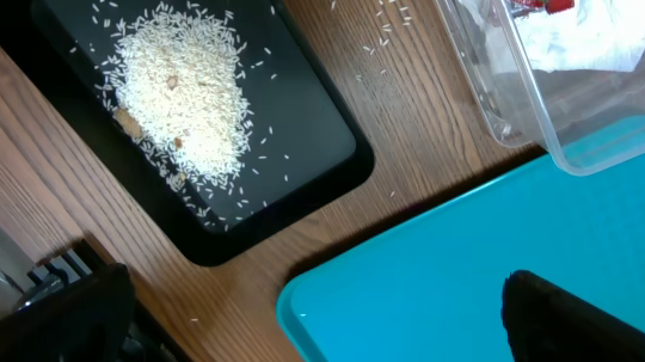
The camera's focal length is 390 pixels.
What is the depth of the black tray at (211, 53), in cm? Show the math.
Physical size ≈ 18.6 cm
Opposite edges: (80, 135), (283, 9)
Size in pixels = √((283 − 80)² + (135 − 9)²) = 239 px
Depth = focal length × physical size ÷ size in pixels = 390 × 18.6 ÷ 239 = 30.4 cm
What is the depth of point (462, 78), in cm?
33.6
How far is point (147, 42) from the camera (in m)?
0.312
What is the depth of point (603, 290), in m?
0.415
